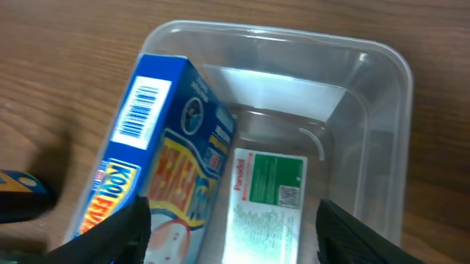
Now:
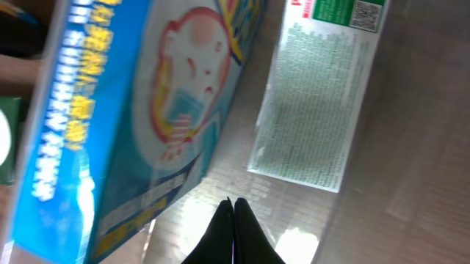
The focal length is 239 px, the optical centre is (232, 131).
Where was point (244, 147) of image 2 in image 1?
out of view
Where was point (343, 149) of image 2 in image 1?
out of view
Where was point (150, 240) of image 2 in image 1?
out of view
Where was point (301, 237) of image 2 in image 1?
out of view
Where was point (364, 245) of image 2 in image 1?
out of view
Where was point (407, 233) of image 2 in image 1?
out of view
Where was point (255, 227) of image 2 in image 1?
on the gripper
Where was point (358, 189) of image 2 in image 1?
out of view
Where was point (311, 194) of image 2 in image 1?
out of view
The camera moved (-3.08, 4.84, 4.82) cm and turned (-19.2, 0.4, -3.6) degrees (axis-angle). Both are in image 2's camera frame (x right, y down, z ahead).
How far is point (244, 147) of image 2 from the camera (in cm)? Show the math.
Match in image 1: out of view, so can't triangulate
Depth: about 16.1 cm
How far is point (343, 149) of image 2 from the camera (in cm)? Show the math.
Match in image 1: out of view, so can't triangulate
Depth: about 15.1 cm
